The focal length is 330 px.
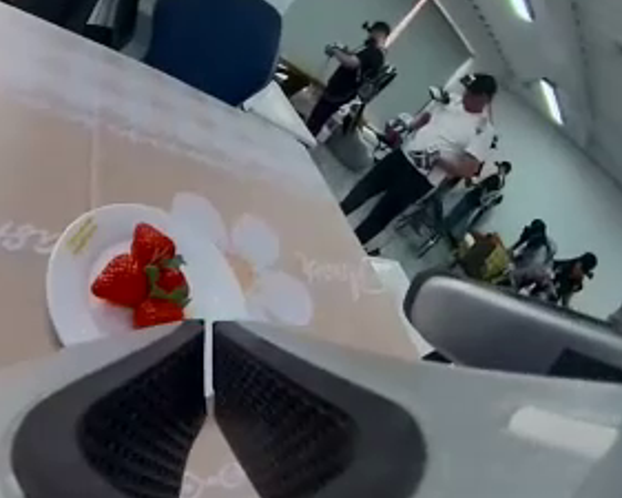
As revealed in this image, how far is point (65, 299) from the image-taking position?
17.0cm

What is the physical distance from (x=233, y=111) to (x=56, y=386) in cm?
53.8

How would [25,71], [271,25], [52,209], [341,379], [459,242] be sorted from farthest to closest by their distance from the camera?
[459,242] > [271,25] > [25,71] > [52,209] > [341,379]

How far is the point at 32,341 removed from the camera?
0.144 metres

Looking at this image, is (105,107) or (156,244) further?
(105,107)

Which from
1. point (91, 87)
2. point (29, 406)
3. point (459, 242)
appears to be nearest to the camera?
point (29, 406)

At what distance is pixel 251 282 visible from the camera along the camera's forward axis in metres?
0.311

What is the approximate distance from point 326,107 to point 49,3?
3.157m

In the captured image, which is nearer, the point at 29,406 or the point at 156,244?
the point at 29,406

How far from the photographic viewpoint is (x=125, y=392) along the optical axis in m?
0.068

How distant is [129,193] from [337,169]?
415.9 cm

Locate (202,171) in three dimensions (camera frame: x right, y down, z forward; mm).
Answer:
(-119, -85, 353)

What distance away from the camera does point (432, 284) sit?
0.126 meters

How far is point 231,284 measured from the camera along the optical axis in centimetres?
28.9

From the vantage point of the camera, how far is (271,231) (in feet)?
1.262

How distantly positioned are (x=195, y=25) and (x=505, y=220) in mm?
4605

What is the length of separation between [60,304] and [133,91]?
0.984 ft

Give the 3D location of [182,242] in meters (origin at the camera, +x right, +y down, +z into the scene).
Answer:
(-0.107, -0.003, 0.272)

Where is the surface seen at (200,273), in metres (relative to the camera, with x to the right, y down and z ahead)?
(-0.089, 0.023, 0.270)

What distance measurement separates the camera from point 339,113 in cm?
359.9

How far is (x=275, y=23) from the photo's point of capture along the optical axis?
88.1cm

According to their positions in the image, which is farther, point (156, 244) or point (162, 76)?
point (162, 76)

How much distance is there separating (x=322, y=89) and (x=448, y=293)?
3.879m
